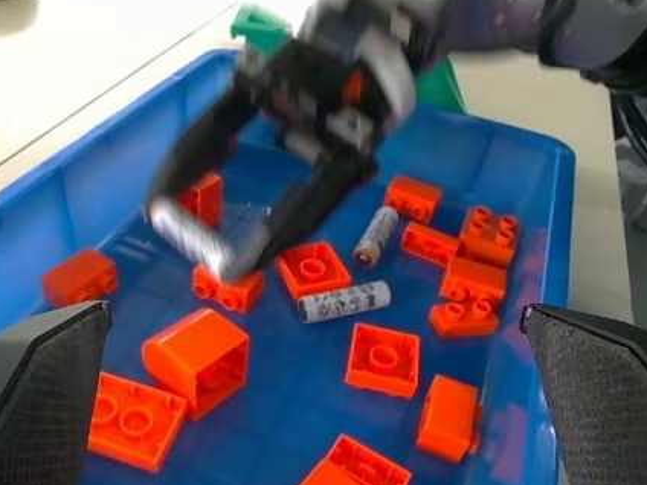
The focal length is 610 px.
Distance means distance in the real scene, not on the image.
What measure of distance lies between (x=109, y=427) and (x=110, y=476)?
17 millimetres

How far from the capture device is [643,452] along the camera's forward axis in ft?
0.239

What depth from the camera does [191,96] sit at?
1.164 feet

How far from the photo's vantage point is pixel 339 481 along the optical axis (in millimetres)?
204

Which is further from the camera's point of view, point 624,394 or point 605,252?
point 605,252

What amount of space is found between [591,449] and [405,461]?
15.8 cm

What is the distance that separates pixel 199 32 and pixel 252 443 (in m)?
0.443

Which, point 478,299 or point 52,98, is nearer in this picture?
point 478,299

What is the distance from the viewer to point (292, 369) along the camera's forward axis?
0.257 m

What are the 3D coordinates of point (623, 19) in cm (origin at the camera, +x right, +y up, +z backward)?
(12.5, 9.4, -27.0)

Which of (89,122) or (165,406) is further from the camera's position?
(89,122)

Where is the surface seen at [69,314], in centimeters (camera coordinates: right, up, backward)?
(-3.7, -1.1, -8.4)

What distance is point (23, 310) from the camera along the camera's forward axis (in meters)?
0.251

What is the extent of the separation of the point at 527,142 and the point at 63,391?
329mm

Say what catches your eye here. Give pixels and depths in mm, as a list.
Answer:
- held battery (182, 228): 246 mm

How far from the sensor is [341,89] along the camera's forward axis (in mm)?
239

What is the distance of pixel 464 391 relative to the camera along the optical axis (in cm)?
24.7

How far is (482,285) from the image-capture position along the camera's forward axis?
0.996 ft
